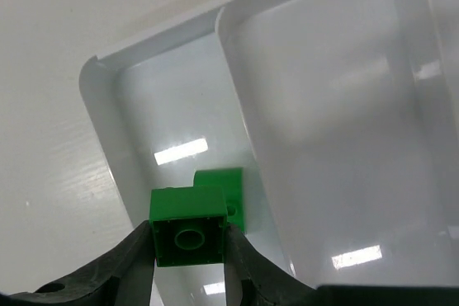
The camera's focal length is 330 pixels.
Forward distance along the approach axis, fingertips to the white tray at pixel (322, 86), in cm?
The white tray at pixel (322, 86): 9.7 cm.
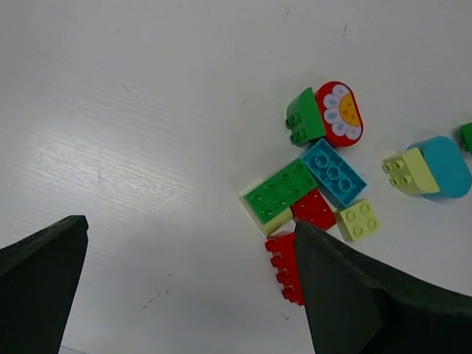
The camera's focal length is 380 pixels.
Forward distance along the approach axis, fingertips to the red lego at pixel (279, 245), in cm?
The red lego at pixel (279, 245): 9.5 cm.
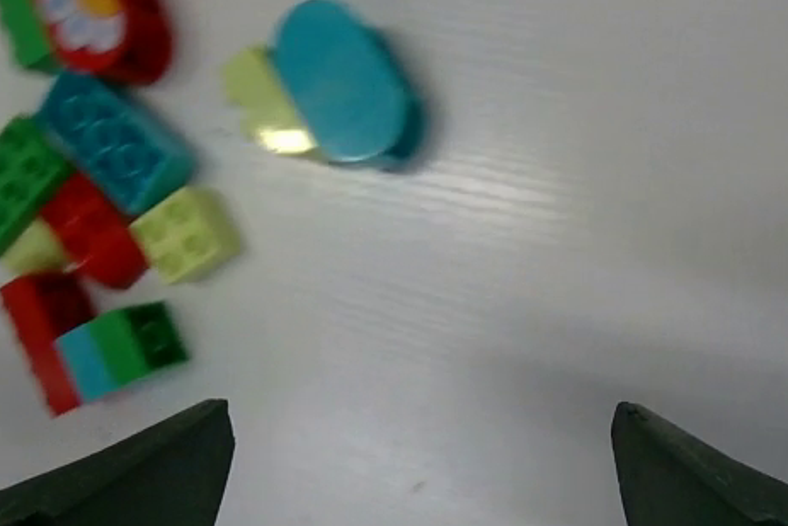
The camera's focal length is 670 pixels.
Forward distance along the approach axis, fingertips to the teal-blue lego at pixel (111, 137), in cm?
The teal-blue lego at pixel (111, 137): 16.3 cm.
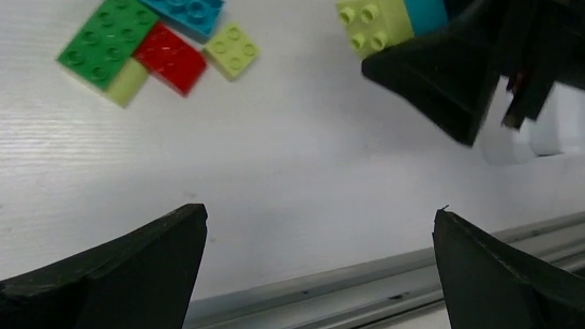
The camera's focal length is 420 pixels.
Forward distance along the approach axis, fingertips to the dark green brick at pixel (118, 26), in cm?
The dark green brick at pixel (118, 26): 16.4 cm.
